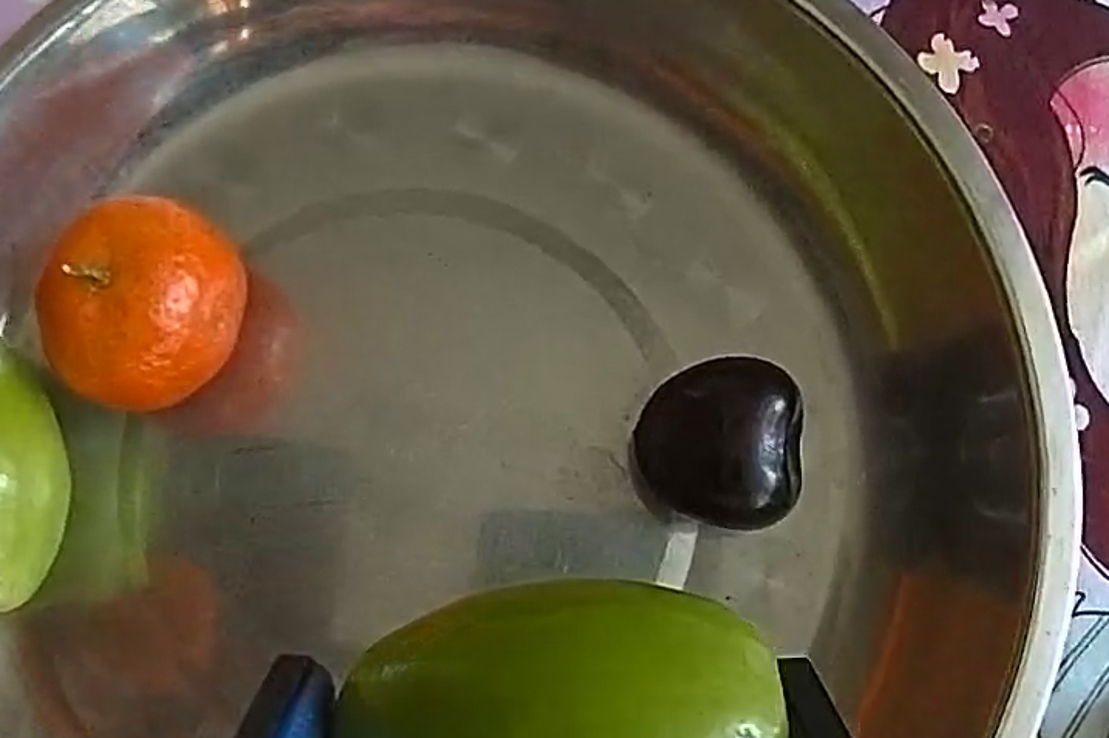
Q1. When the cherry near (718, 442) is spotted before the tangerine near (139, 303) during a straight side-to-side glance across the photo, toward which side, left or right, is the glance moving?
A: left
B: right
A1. A

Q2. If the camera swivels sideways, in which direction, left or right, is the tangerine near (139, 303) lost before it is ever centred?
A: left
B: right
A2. B

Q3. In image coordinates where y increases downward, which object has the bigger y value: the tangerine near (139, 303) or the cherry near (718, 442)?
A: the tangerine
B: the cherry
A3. B

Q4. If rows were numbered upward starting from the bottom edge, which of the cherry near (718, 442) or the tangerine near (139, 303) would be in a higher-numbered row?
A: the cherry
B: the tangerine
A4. B

